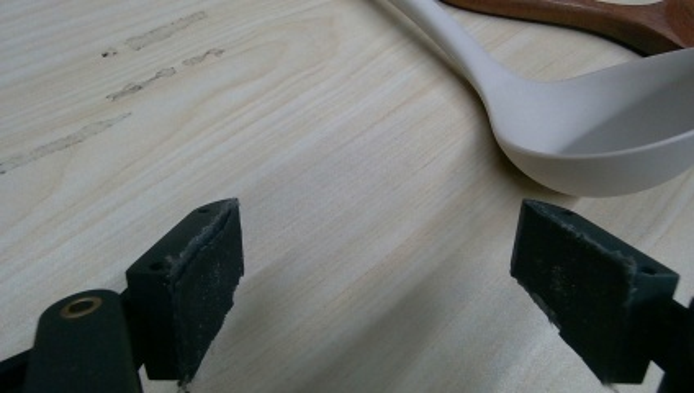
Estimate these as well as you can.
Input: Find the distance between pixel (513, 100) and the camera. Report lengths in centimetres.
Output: 16.2
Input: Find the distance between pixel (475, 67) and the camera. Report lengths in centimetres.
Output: 16.0
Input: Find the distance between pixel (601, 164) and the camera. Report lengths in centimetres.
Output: 10.5
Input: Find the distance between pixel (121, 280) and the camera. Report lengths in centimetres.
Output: 11.1
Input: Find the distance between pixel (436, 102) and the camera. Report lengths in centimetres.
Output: 16.1
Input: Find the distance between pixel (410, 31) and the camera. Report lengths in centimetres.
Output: 18.1
